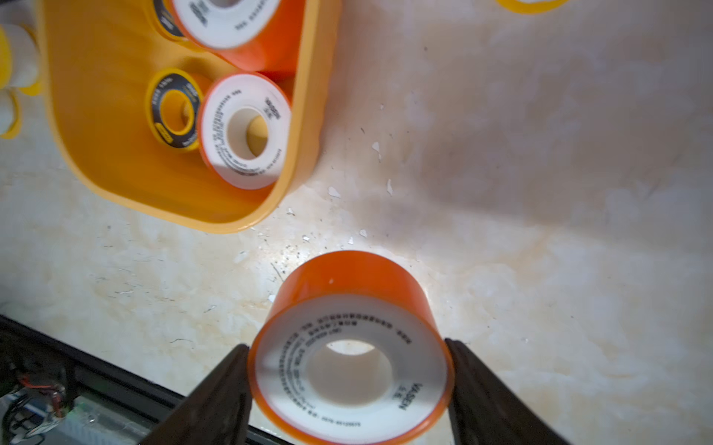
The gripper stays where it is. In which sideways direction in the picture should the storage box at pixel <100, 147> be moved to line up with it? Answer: Right.
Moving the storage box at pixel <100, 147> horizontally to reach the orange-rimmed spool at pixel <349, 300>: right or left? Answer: Right.
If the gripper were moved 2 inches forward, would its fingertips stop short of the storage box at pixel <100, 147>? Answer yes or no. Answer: Yes.
